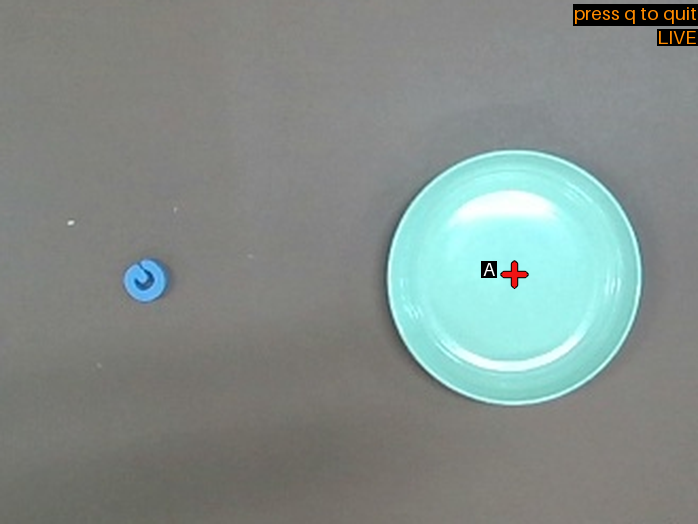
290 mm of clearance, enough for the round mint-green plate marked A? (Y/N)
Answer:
Y
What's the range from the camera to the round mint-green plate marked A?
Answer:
657 mm
